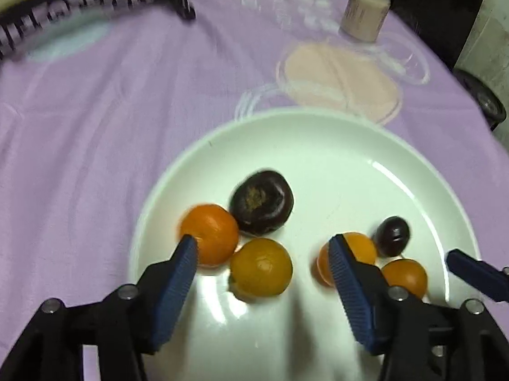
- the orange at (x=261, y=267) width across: 0.036 metres
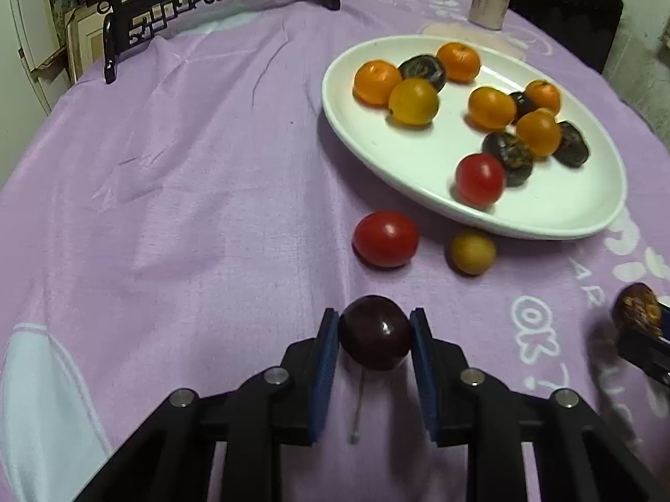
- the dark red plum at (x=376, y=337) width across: 0.026 metres
